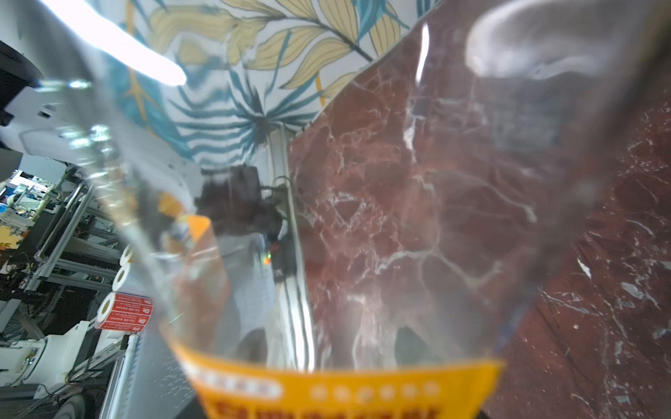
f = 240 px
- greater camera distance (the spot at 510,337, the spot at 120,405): spot at 120,405
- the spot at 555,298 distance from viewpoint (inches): 8
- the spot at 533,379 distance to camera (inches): 8
